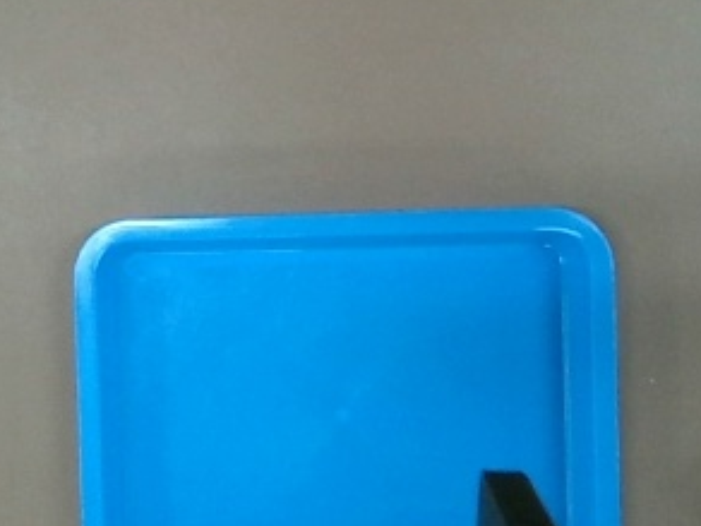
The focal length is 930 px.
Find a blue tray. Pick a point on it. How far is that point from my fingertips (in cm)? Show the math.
Where the fingertips would meet: at (203, 523), depth ≈ 16.4 cm
Blue tray: at (306, 387), depth ≈ 60.3 cm
Forward = object depth − fingertip depth = 60.3 − 16.4 = 43.9 cm
Right of the fingertips ≈ 3.9 cm
Down from the fingertips ≈ 7.8 cm
Total distance = √(forward² + right² + down²) = √(43.9² + 3.9² + 7.8²) = 44.8 cm
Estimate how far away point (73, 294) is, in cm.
61.5
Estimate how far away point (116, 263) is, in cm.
59.8
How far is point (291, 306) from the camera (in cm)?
60.4
